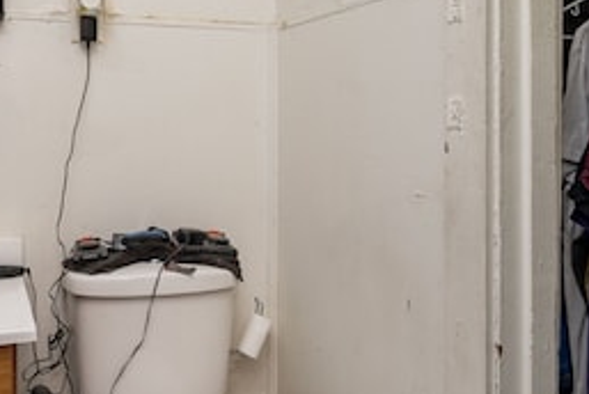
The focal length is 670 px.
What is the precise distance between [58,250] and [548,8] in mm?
1139

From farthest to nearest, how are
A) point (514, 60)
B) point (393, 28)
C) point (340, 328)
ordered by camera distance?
point (340, 328) > point (393, 28) > point (514, 60)

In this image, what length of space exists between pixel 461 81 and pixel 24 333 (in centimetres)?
81

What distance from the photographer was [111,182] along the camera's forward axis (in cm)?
157

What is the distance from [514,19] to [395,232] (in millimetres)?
443

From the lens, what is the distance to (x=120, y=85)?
1.56 m

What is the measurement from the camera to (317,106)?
1515mm

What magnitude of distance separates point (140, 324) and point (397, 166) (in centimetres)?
63

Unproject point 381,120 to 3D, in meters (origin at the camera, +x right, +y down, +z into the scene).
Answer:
(0.16, -0.15, 1.29)

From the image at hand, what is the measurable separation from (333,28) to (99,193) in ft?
2.19

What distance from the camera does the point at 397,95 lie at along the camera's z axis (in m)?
1.24

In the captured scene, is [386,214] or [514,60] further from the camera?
[386,214]

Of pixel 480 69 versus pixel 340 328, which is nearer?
pixel 480 69

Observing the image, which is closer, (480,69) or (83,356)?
(480,69)

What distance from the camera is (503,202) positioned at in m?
1.04

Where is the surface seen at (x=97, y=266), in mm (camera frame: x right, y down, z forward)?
(-420, 143, 1400)

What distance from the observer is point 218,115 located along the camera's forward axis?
5.46 feet

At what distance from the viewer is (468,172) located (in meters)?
1.07

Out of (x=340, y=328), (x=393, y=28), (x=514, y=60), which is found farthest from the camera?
(x=340, y=328)

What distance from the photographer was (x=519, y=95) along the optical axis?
3.37 feet

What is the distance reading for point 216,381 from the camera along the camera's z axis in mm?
1515

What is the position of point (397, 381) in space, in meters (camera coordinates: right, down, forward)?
(0.18, 0.33, 1.29)

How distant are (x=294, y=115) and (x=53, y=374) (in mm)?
828
